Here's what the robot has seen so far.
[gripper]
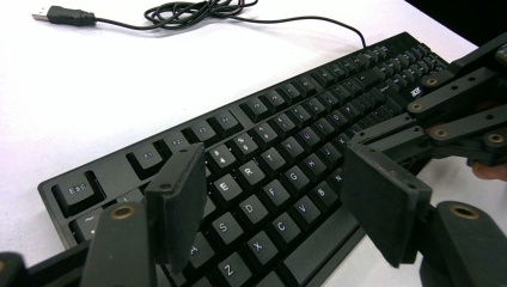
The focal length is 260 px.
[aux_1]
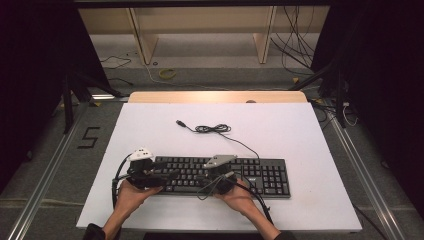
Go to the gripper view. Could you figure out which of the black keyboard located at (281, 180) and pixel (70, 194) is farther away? black keyboard located at (281, 180)
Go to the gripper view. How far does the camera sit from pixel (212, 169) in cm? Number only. 16.1
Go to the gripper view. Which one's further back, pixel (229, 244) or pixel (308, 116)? pixel (308, 116)
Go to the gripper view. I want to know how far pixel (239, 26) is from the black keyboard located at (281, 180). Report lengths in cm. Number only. 20.1
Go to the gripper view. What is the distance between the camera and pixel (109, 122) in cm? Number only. 18.1
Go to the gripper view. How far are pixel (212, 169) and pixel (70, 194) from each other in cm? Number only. 7.3
